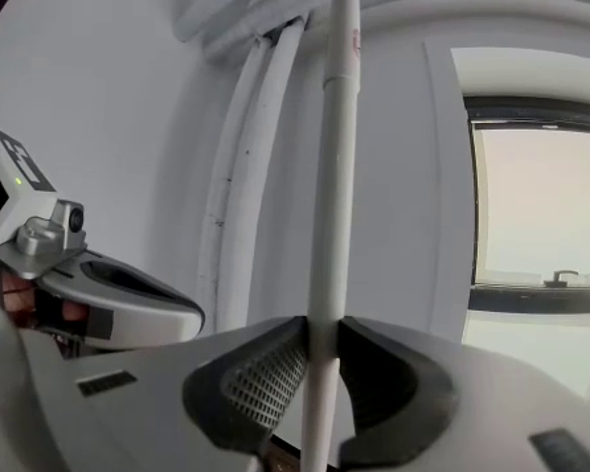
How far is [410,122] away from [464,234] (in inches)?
15.50

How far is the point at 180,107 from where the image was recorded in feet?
2.736

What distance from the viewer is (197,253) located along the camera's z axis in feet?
3.317

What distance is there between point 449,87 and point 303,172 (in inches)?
23.86

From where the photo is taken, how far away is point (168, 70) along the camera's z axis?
28.92 inches

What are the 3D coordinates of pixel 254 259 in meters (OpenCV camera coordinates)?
(-0.179, 0.105, 0.887)

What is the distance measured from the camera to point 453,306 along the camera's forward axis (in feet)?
1.367

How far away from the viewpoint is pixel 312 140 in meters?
0.749

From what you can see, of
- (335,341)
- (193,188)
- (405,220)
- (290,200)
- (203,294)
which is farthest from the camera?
(193,188)

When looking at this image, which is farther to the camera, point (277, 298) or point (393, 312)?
point (277, 298)

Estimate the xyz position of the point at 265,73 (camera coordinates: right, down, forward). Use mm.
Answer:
(-153, -703, 723)

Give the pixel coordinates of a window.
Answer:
[549, 233]

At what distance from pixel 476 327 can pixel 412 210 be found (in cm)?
62.1

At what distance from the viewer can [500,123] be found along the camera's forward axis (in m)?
0.504

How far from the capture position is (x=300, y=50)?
0.835m

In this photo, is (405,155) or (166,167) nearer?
(405,155)

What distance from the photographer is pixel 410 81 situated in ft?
1.679

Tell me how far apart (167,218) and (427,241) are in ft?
3.451
